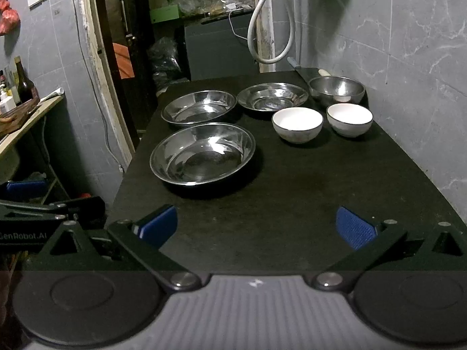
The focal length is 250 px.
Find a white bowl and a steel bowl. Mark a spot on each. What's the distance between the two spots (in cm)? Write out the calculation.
White bowl: pixel (295, 118), depth: about 44.4 cm
Steel bowl: pixel (202, 153), depth: about 40.7 cm
Difference across the image: about 17.2 cm
Depth difference = 44.4 - 40.7 = 3.7 cm
Distance = sqrt(difference across the image^2 + depth difference^2) = sqrt(17.2^2 + 3.7^2) = 17.6 cm
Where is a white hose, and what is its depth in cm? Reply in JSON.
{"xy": [280, 56], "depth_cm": 89.3}
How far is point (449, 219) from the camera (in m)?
0.248
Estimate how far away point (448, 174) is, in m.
0.279
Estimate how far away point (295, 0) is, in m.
0.842
